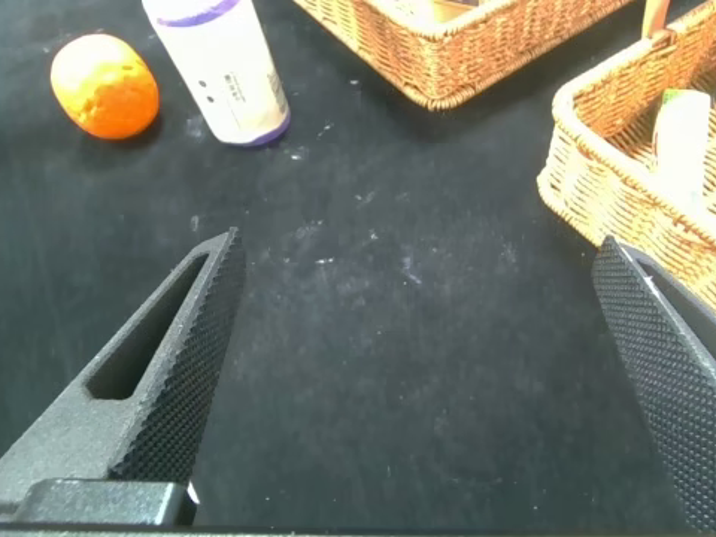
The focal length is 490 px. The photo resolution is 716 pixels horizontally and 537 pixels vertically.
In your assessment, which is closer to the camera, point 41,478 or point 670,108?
point 41,478

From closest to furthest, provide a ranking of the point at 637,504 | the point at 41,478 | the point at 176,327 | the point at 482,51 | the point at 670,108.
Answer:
the point at 41,478 → the point at 176,327 → the point at 637,504 → the point at 670,108 → the point at 482,51

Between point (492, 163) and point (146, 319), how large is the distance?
0.28m

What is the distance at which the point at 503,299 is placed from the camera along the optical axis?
0.911ft

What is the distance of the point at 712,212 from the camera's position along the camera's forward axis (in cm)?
27.8

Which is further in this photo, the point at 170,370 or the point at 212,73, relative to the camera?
the point at 212,73

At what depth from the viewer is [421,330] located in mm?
277

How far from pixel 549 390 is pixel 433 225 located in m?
0.12

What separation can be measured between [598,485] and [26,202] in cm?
44.6

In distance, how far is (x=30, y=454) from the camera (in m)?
0.07

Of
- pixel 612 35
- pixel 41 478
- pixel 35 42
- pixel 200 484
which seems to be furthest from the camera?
pixel 35 42

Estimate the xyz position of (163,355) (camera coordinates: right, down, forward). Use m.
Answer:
(-0.035, 0.016, 0.089)

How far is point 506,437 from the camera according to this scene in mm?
237

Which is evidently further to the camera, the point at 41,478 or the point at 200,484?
the point at 200,484

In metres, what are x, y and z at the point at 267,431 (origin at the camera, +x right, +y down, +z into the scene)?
(-0.048, 0.088, 0.263)

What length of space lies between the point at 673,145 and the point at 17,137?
0.53 meters

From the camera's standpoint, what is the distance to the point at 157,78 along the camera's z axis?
0.46 m

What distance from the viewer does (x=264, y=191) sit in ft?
1.18

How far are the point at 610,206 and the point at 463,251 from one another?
87 millimetres

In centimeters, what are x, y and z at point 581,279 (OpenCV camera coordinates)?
(13.0, 0.7, 27.4)

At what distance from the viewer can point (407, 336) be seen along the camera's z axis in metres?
0.28

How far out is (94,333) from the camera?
31.9 cm

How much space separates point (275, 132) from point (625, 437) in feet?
1.02
